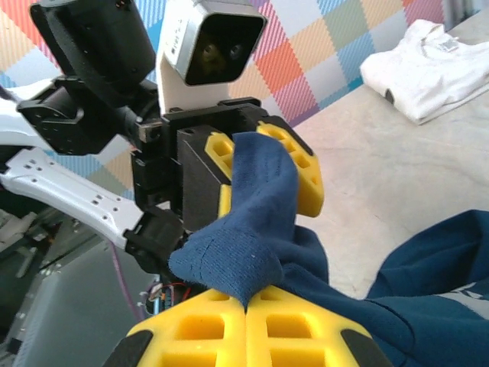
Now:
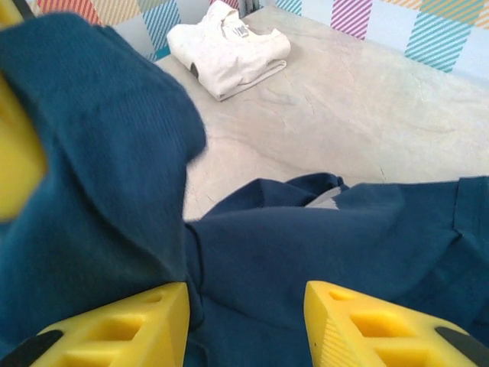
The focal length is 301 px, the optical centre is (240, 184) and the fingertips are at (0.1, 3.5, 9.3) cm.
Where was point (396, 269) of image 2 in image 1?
out of view
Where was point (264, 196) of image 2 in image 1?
[483, 232]
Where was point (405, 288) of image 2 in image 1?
out of view
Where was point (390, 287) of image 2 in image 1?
out of view
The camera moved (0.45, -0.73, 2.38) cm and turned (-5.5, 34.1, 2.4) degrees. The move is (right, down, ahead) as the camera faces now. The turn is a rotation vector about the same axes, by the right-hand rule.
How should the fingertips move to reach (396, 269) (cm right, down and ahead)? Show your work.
Match in image 1: out of view, so can't triangulate
Estimated depth ~ 28.7 cm
Right of the camera = (x - centre x) * depth / focal length = (396 - 240) * 28.7 / 301 = 14.9 cm
Down from the camera = (y - centre y) * depth / focal length = (269 - 184) * 28.7 / 301 = 8.1 cm
From the fingertips = (right, down, depth) - fingertips = (14.9, 8.1, 28.7) - (0.1, 3.5, 9.3) = (14.8, 4.6, 19.4) cm
Between the fingers? no
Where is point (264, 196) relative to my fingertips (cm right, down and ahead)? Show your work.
Match in image 1: (483, 232)
Lens distortion: small
With the camera's turn undone = (483, 232) rotated by (5.5, -34.1, -2.4) degrees = (265, 190)
Shift in y = 190 - 196 = -6 px, too small to triangulate
Estimated depth ~ 35.9 cm
Right of the camera = (x - centre x) * depth / focal length = (264 - 240) * 35.9 / 301 = 2.9 cm
Down from the camera = (y - centre y) * depth / focal length = (196 - 184) * 35.9 / 301 = 1.4 cm
From the fingertips = (right, down, depth) - fingertips = (2.9, 1.4, 35.9) - (0.1, 3.5, 9.3) = (2.8, -2.1, 26.6) cm
Between the fingers? no
